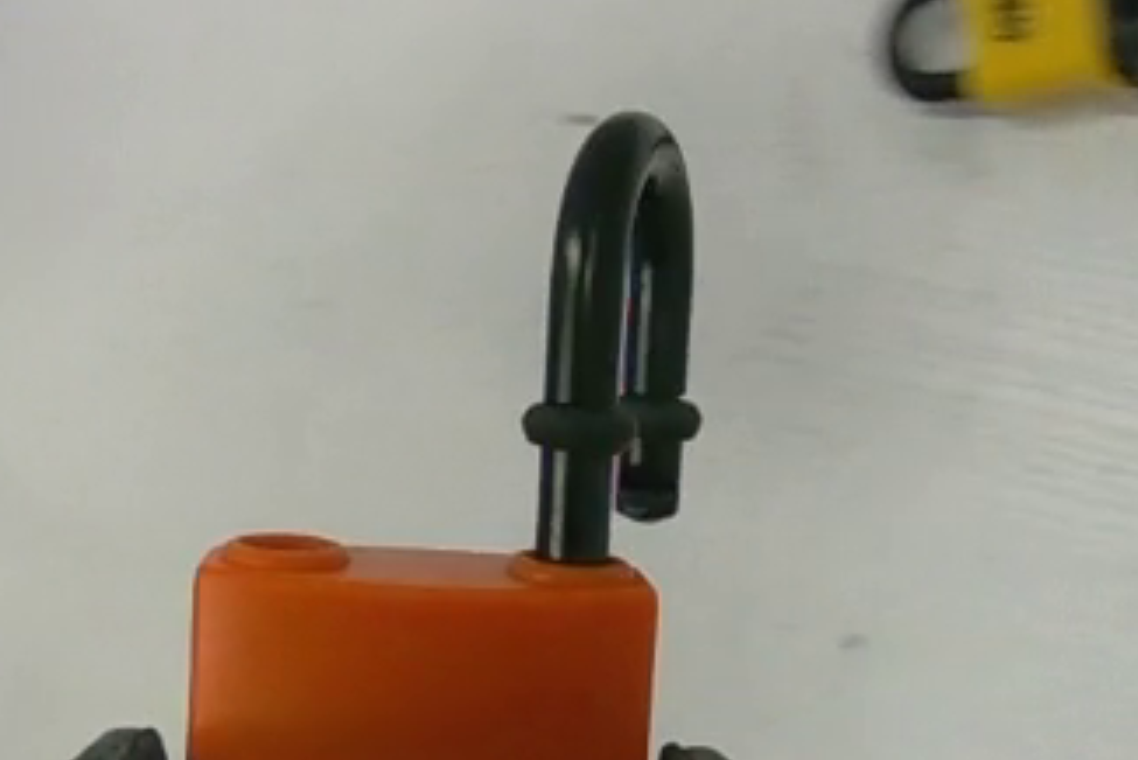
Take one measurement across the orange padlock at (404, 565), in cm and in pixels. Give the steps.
True size ≈ 3.9 cm
Endpoints: (214, 550), (653, 586)
Size in the image = √((653 − 214)² + (586 − 550)²) = 440 px
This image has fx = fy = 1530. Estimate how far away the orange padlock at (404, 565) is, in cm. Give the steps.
Distance from the camera = focal length × true size / size in the image = 1530 × 3.9 / 440 = 13.6 cm
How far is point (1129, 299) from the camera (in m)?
0.358
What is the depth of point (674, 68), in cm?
44.9
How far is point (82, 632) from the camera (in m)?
0.623
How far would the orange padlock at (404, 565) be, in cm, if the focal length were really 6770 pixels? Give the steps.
Distance from the camera = focal length × true size / size in the image = 6770 × 3.9 / 440 = 60.0 cm
